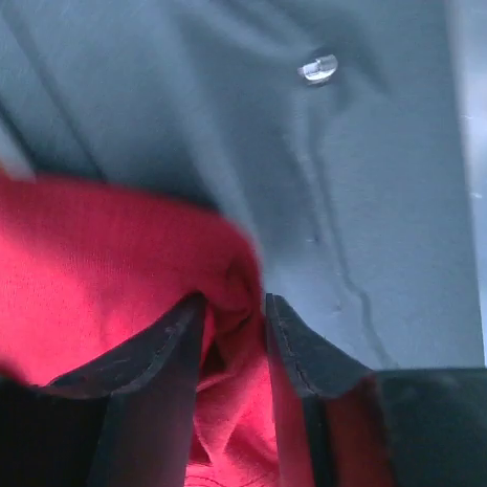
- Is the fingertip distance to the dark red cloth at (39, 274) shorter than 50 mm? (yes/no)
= No.
